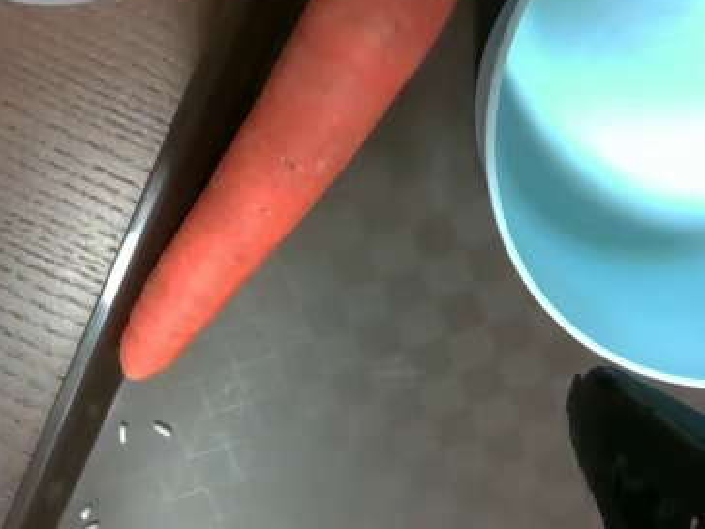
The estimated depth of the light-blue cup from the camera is 0.166 m.
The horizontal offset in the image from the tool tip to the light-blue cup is 0.110 m to the right.
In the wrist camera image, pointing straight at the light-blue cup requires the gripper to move up.
